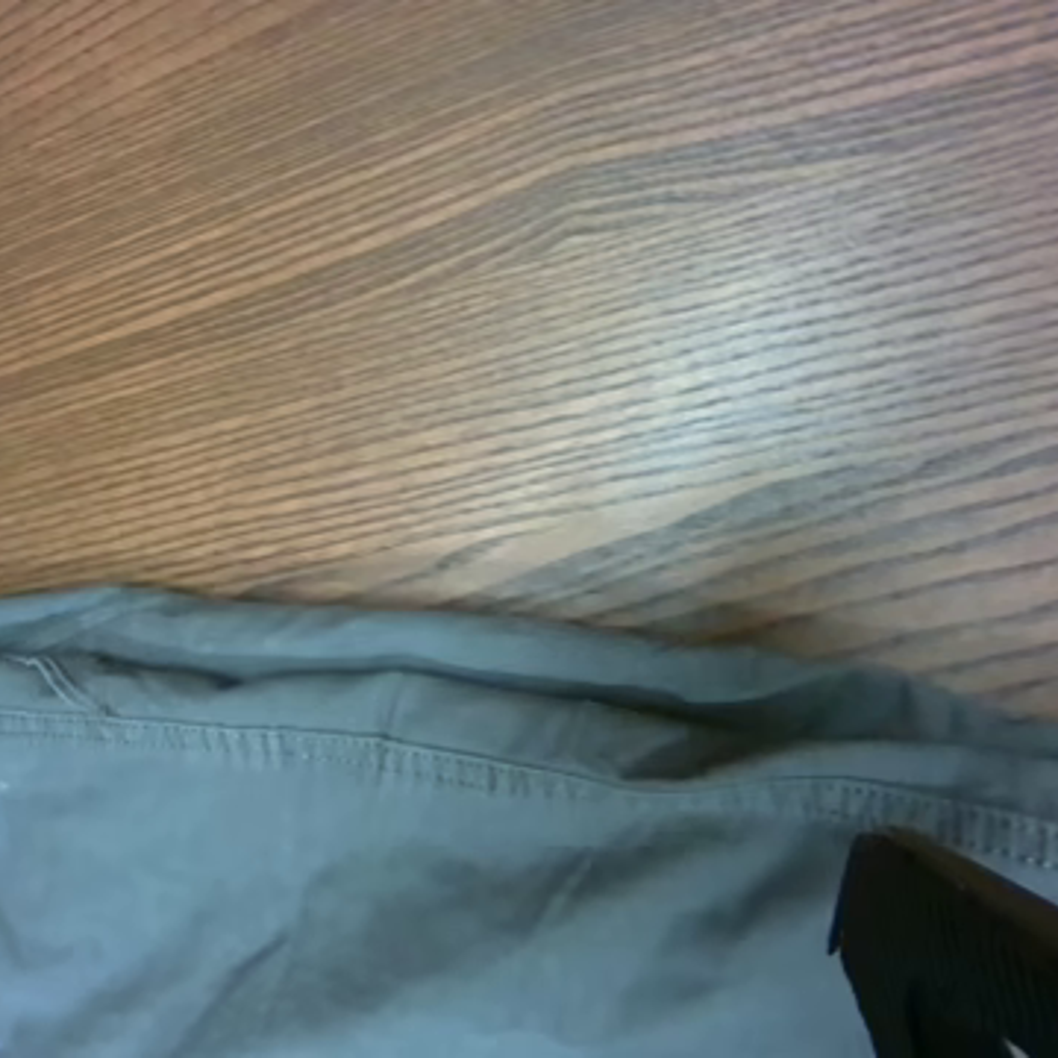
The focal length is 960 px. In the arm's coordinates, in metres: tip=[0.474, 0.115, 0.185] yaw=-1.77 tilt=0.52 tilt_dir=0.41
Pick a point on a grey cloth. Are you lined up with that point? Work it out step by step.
Grey cloth: at (348, 833)
Where the gripper would land: (598, 648)
Error right in the image ≈ -0.072 m
Error up in the image ≈ -0.058 m
Image right, in the arm's axes = (cos(yaw), sin(yaw)) = (cos(-1.77), sin(-1.77)) = (-0.198, -0.980)
Image up, in the arm's axes = (-sin(yaw), cos(yaw)) = (0.980, -0.198)
Move = error right × image right + error up × image up = -0.072 × (-0.198, -0.980) + (-0.058) × (0.980, -0.198) = (-0.043, 0.082) m
New position = tip + move = (0.474, 0.115) + (-0.043, 0.082) = (0.431, 0.197) m
Distance to move = √((-0.043)² + 0.082²) = 0.093 m
Lined up (within 0.02 m)? 0.093 ≥ 0.02, so no
